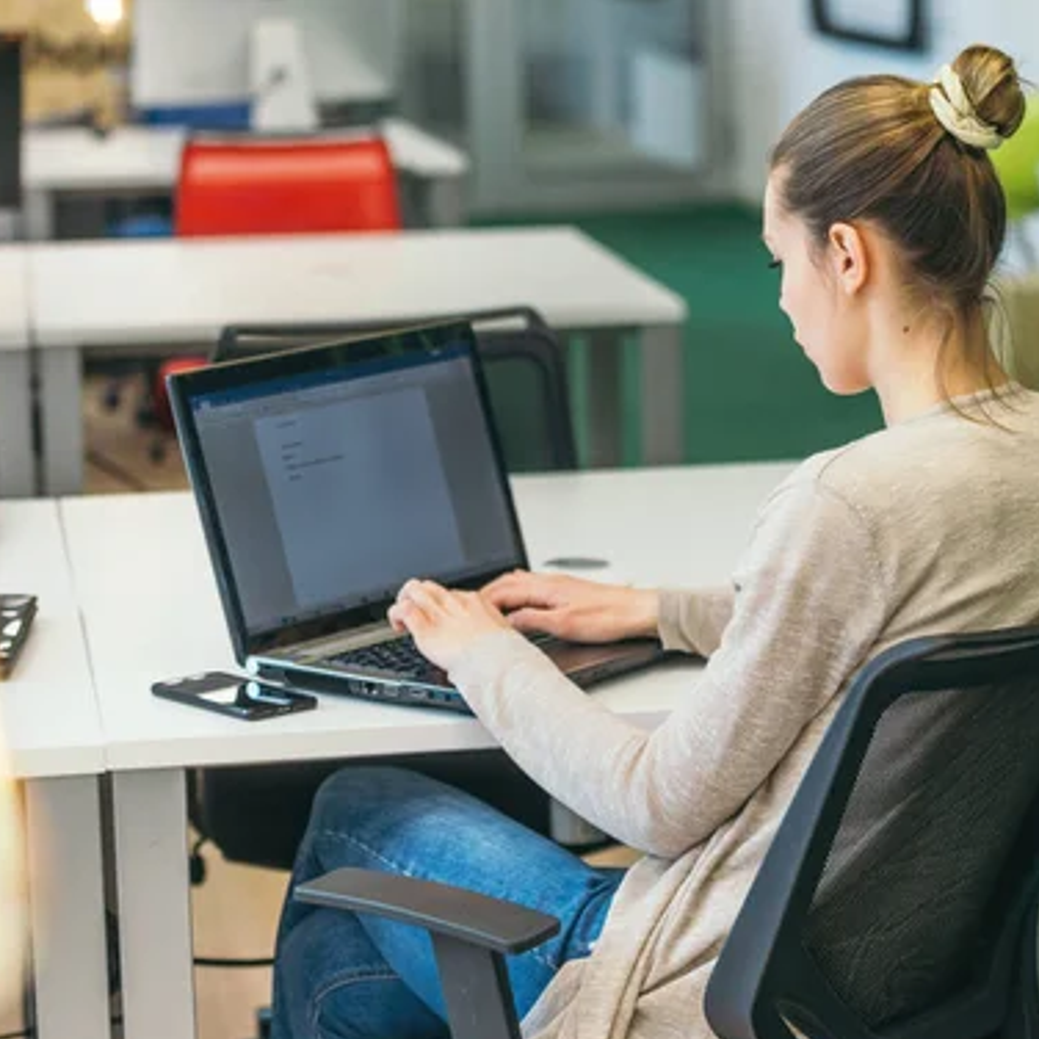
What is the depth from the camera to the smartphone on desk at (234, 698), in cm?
230.1
